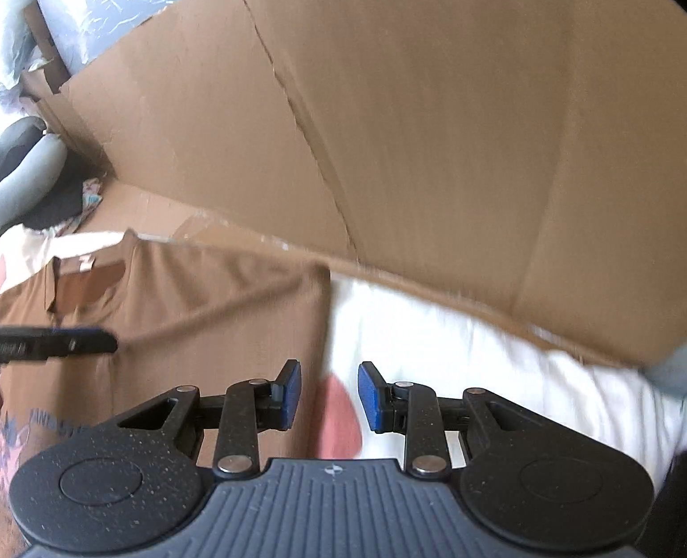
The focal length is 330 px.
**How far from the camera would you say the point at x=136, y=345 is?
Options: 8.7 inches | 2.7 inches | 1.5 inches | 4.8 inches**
8.7 inches

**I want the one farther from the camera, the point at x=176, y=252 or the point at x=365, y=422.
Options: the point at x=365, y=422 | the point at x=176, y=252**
the point at x=176, y=252

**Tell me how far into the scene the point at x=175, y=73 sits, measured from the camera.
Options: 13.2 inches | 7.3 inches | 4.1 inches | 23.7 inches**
7.3 inches

